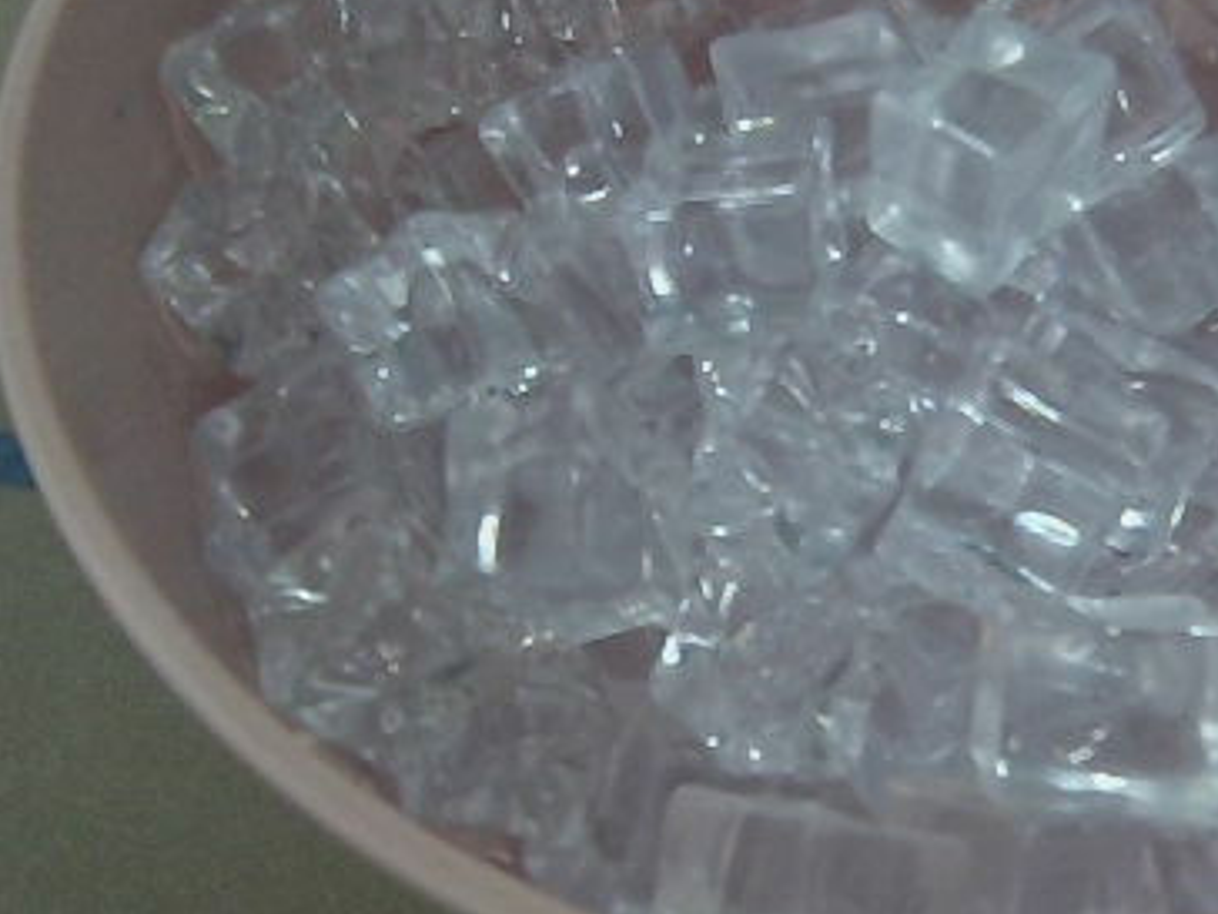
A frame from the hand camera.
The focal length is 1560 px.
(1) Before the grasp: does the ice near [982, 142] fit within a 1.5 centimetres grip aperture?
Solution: No
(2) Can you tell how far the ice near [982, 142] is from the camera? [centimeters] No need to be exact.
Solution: 19 centimetres
